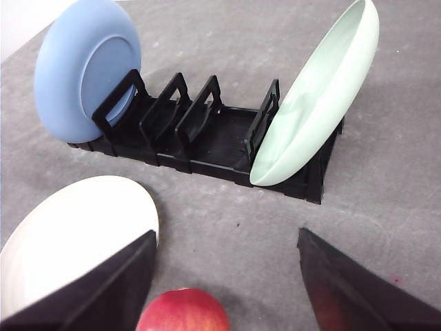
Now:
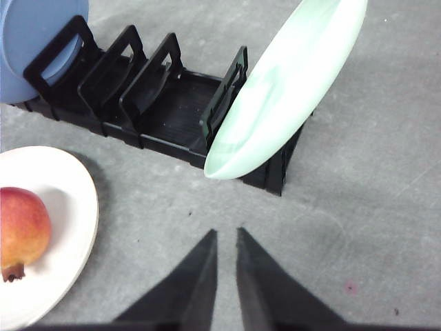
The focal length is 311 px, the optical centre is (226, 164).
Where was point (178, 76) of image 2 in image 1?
[218, 112]
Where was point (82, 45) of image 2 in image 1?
[135, 93]
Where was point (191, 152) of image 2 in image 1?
[236, 170]
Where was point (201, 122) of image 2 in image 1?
[245, 140]
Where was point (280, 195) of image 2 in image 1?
[319, 203]
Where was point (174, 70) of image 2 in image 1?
[215, 107]
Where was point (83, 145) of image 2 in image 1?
[139, 174]
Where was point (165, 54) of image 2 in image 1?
[208, 93]
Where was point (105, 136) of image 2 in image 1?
[158, 165]
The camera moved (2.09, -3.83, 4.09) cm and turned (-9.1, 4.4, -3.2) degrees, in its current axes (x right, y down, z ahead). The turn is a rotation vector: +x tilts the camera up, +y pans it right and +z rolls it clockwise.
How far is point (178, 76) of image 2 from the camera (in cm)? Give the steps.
Same point in image 1: (218, 112)
Lens distortion: small
With the camera's turn undone = (218, 112) rotated by (9.1, -4.4, 3.2) degrees = (198, 58)
Parallax in x = 198 − 178 = 20 px
Pixels from centre = 198 − 226 = -28 px
Depth = (focal length × move right − pixels from centre × move ahead) ÷ parallax = (311 × 2.09 − (-28) × 4.09) ÷ 20 = (649.99 − (-114.52)) ÷ 20 = 764.51 ÷ 20 = 38.2 cm
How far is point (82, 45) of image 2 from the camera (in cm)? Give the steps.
Same point in image 1: (135, 93)
Lens distortion: small
With the camera's turn undone = (135, 93) rotated by (9.1, -4.4, 3.2) degrees = (109, 30)
Parallax in x = 109 − 82 = 27 px
Pixels from centre = 109 − 226 = -117 px
Depth = (focal length × move right − pixels from centre × move ahead) ÷ parallax = (311 × 2.09 − (-117) × 4.09) ÷ 27 = (649.99 − (-478.53)) ÷ 27 = 1128.52 ÷ 27 = 41.8 cm
